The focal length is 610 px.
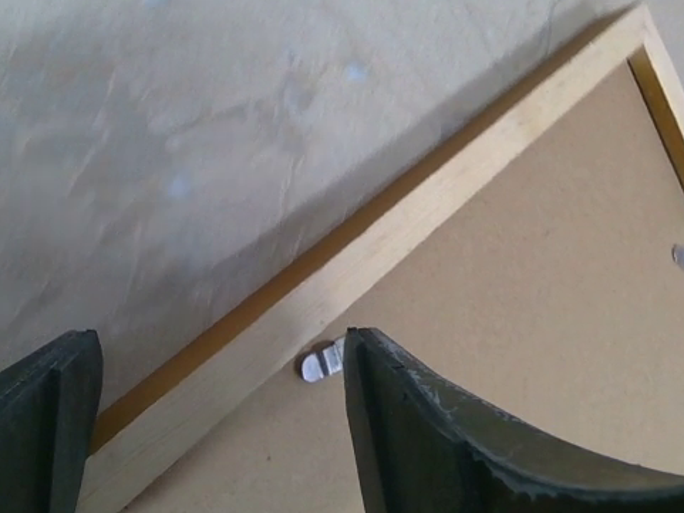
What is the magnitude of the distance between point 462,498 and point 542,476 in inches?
0.52

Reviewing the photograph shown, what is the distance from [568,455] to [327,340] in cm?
11.0

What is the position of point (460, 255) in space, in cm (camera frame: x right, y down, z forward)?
(3.9, -0.1, 21.5)

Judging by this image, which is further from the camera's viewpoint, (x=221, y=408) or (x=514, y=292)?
(x=514, y=292)

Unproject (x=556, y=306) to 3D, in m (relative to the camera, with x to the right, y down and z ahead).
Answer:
(0.078, 0.018, 0.239)

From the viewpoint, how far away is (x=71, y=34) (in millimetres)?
146

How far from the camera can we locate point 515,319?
22.8 cm

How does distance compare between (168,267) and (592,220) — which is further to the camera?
(592,220)

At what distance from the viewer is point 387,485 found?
12.0 cm

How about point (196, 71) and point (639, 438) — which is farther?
point (639, 438)

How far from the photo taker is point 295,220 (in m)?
0.183

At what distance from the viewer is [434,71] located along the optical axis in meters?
0.220

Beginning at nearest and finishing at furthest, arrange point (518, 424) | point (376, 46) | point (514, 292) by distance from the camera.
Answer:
point (518, 424)
point (376, 46)
point (514, 292)

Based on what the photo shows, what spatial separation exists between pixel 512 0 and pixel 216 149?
146 mm

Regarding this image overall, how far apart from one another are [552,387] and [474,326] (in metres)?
0.045

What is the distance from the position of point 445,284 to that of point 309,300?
5.9cm

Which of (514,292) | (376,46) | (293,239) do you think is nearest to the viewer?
(293,239)

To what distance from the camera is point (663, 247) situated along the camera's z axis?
0.278 metres

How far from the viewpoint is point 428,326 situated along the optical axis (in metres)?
0.206

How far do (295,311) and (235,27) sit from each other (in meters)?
0.084

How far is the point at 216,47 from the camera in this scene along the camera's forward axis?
17.0 cm

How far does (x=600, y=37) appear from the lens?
0.829 feet

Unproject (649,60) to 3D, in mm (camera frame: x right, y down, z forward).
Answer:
(125, -81, 268)
